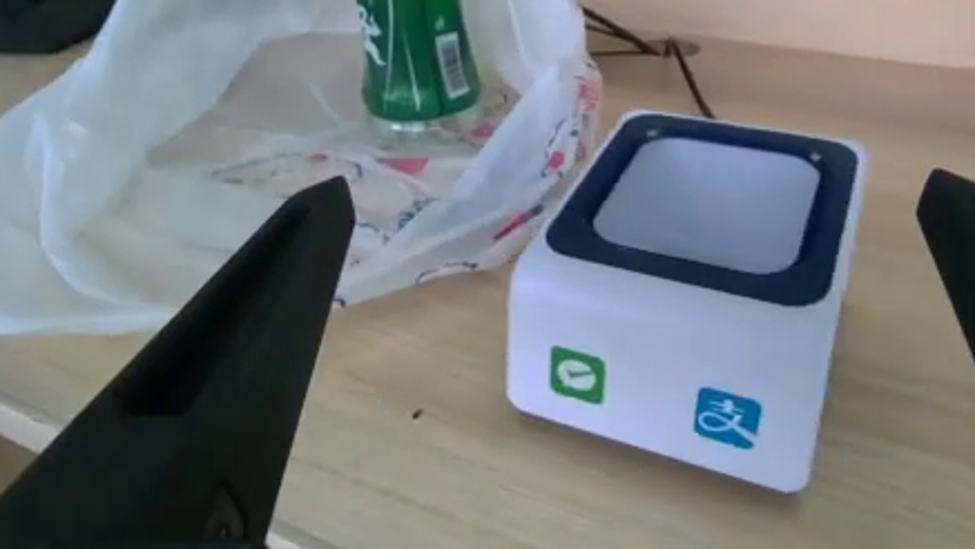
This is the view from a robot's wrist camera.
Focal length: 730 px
A gripper closing on the scanner seen at column 692, row 329 needs an opening of about 95 millimetres.
The bag seen at column 79, row 208 lies at a distance from the green bottle seen at column 409, row 16 of about 186 millimetres.
